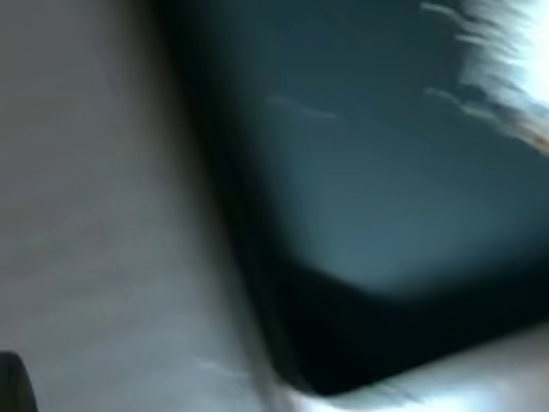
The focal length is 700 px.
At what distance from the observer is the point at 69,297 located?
11.12 inches

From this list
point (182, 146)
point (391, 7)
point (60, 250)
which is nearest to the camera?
point (391, 7)

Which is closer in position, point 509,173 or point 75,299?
point 509,173

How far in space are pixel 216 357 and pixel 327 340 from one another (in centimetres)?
4.4

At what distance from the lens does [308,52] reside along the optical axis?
0.792 ft

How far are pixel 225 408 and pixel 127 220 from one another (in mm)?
81

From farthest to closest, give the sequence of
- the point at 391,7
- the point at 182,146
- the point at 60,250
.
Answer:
the point at 60,250 > the point at 182,146 > the point at 391,7

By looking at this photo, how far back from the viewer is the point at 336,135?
0.802ft

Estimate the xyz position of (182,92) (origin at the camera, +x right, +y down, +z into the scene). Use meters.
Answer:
(-0.032, -0.041, 0.255)

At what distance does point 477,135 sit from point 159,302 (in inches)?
5.29

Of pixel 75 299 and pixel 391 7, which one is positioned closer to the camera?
pixel 391 7

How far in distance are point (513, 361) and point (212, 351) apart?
11.2 cm

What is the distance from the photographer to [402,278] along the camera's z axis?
249 mm

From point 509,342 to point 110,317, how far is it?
0.151m

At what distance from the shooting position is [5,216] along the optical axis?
28.3cm

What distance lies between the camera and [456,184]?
23.8 centimetres

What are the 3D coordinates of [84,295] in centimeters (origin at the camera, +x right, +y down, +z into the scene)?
(-7.2, 3.4, 28.1)

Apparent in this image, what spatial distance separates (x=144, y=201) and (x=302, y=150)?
64 millimetres

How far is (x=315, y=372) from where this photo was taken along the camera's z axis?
263 millimetres

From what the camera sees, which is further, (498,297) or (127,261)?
(127,261)

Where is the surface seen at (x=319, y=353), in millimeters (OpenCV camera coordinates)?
(17, 54, 261)

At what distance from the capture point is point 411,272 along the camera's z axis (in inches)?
9.74

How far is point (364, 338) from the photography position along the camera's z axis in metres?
0.256
